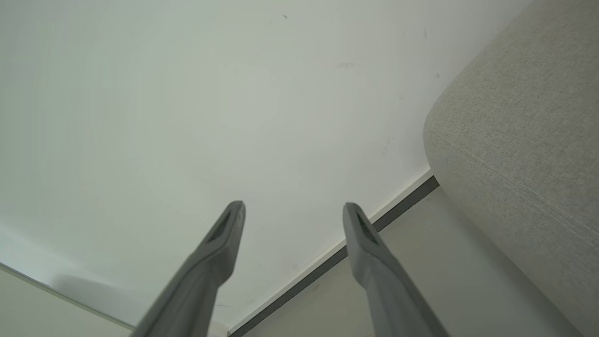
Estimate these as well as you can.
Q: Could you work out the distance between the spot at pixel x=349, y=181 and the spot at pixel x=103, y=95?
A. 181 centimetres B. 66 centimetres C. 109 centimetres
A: B.
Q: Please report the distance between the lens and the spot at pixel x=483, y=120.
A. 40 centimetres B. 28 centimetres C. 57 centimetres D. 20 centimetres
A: B.
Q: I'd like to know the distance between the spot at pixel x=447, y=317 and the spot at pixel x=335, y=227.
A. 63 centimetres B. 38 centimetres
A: B.
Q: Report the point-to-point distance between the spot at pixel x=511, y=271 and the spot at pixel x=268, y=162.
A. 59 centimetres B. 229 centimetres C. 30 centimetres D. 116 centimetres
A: A.
